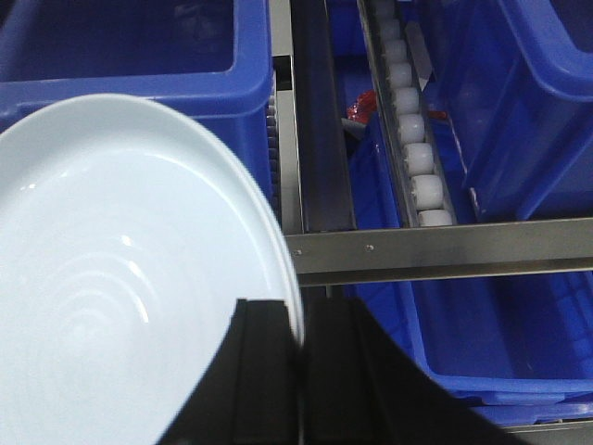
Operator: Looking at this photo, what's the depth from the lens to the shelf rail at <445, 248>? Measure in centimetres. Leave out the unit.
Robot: 37.5
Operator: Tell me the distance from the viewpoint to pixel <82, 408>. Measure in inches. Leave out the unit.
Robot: 6.2
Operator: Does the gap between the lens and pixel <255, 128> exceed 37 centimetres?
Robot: no
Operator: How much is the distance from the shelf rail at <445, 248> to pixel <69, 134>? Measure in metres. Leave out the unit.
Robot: 0.297
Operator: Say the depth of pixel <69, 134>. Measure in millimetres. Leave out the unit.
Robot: 166
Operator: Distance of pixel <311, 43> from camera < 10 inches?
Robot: no
